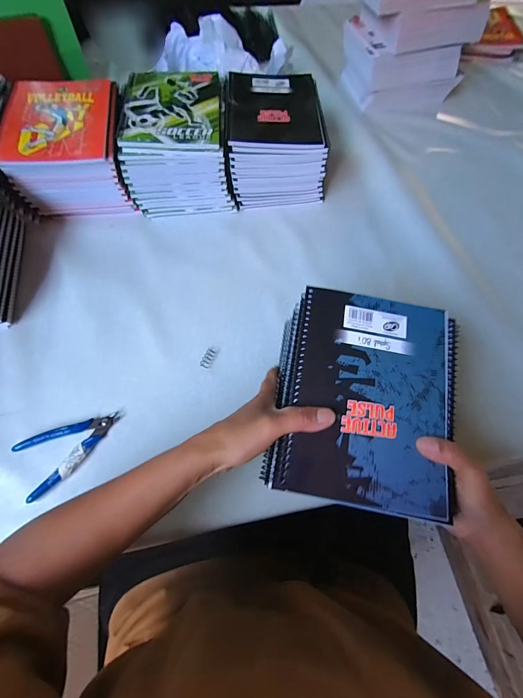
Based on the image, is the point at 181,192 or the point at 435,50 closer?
the point at 181,192

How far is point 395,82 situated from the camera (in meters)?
0.673

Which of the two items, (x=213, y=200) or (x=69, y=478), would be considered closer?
(x=69, y=478)

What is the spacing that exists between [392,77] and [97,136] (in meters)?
0.589

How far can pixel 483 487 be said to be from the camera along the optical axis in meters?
0.285

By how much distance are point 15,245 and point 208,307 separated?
0.313 metres

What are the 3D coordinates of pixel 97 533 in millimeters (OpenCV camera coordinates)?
(-131, 147, 261)

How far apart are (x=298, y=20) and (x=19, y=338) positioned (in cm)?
106.3

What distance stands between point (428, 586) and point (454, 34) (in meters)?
1.431

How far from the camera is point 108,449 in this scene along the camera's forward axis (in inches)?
15.75

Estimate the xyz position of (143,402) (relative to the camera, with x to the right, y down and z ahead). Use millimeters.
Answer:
(-154, 69, 427)

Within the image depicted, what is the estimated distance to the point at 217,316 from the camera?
491mm

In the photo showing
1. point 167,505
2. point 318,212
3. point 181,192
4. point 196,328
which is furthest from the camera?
point 318,212

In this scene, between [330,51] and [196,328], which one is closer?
[196,328]

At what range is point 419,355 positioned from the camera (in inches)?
12.58

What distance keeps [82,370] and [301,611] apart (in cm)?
37.7

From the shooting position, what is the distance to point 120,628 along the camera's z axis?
43.2 centimetres

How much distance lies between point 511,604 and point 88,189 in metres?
0.716

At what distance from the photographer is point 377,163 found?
2.110ft

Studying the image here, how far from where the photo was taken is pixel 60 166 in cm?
46.3

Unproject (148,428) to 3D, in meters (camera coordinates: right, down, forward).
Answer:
(-0.143, 0.101, 0.413)

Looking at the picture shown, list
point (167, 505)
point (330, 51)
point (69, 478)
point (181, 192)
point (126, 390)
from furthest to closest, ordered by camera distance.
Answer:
point (330, 51) > point (181, 192) > point (126, 390) > point (69, 478) > point (167, 505)

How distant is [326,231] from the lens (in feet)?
1.888
